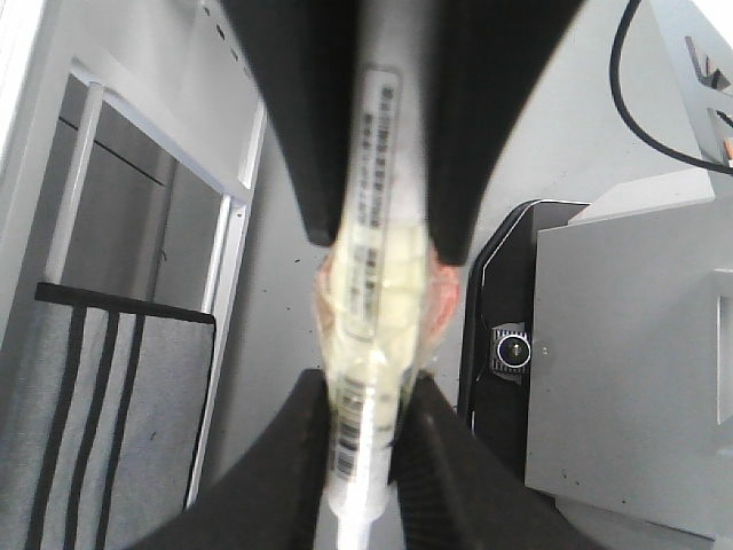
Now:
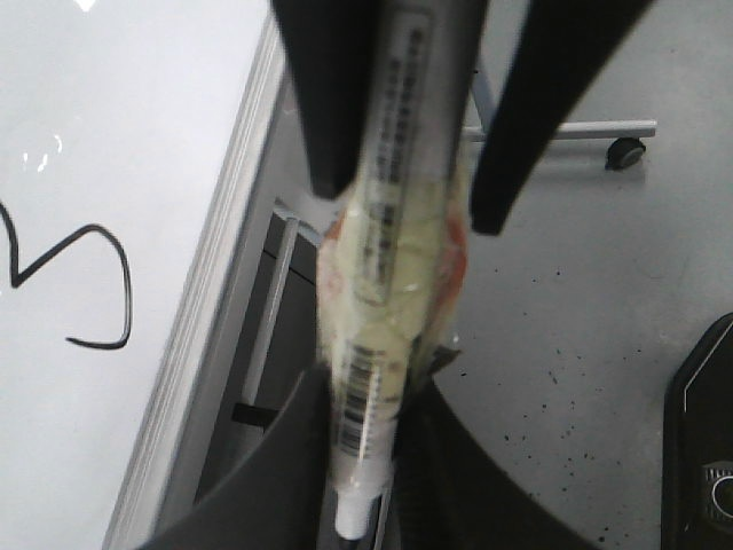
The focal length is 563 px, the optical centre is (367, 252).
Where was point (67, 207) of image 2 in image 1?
out of view
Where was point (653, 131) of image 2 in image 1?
hidden
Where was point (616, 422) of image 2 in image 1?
hidden
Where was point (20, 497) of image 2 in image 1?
out of view
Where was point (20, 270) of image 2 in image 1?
out of view
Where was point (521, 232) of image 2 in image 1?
hidden
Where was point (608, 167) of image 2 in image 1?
hidden
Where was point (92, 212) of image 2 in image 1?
out of view
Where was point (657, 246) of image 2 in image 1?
hidden
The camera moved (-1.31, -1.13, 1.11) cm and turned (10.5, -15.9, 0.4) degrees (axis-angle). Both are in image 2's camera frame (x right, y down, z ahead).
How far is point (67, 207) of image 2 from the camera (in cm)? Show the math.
Same point in image 1: out of view, so can't triangulate
Depth by eye ≈ 25.4 cm
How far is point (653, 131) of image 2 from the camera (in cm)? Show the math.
Same point in image 1: hidden, so can't triangulate
Depth by eye ≈ 102.0 cm
